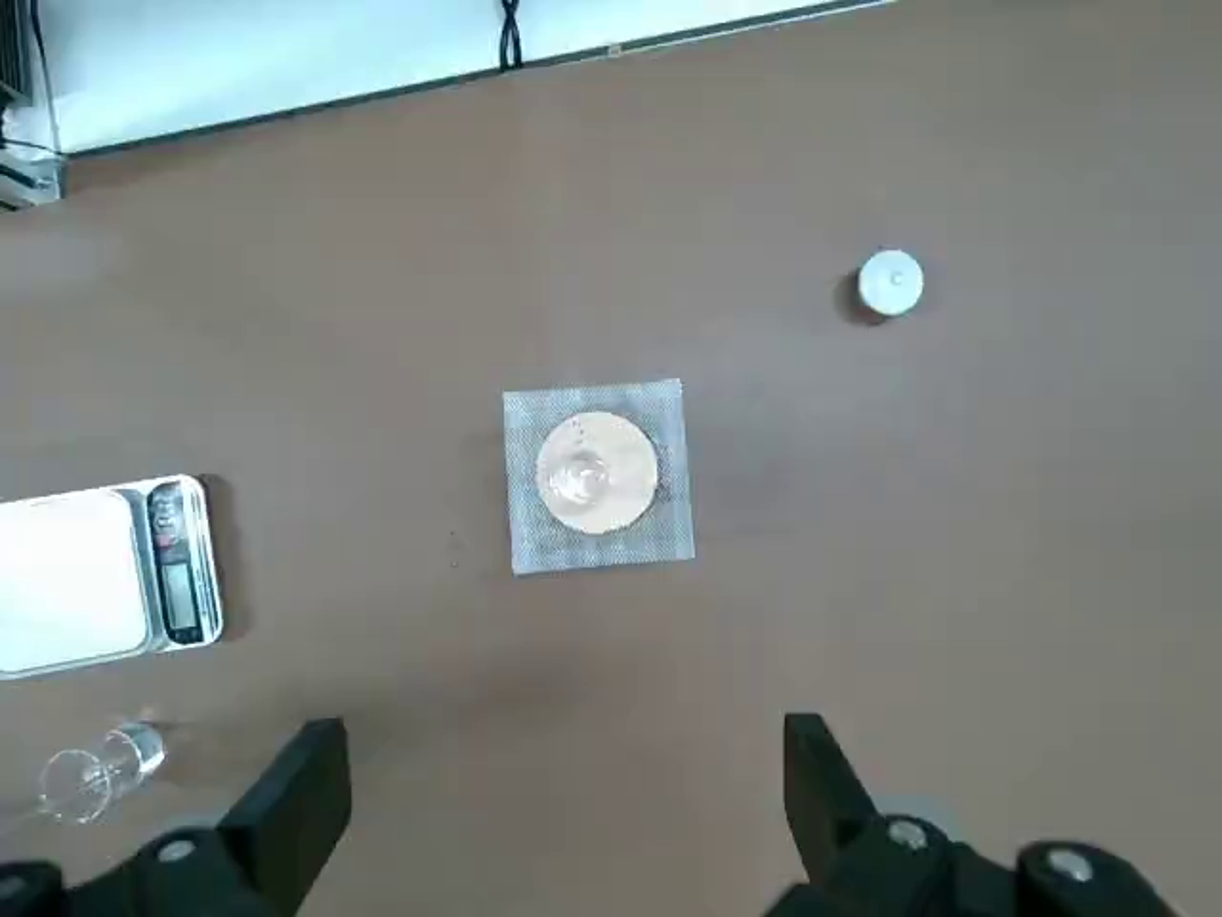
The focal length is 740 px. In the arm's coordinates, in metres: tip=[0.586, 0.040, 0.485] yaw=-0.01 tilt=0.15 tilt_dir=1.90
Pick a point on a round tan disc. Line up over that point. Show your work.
Round tan disc: at (596, 467)
Where the gripper would land: (630, 554)
Offset right in the image ≈ -0.022 m
Offset up in the image ≈ 0.061 m
Image right, in the arm's axes = (cos(yaw), sin(yaw)) = (cos(-0.01), sin(-0.01)) = (1.000, -0.010)
Image up, in the arm's axes = (-sin(yaw), cos(yaw)) = (0.010, 1.000)
Move = offset right * image right + offset up * image up = -0.022 * (1.000, -0.010) + 0.061 * (0.010, 1.000) = (-0.021, 0.061) m
New position = tip + move = (0.586, 0.040) + (-0.021, 0.061) = (0.565, 0.101) m
Distance to move = sqrt((-0.021)^2 + 0.061^2) = 0.065 m
Already lined up (within 0.02 m)? 0.065 >= 0.02, so no
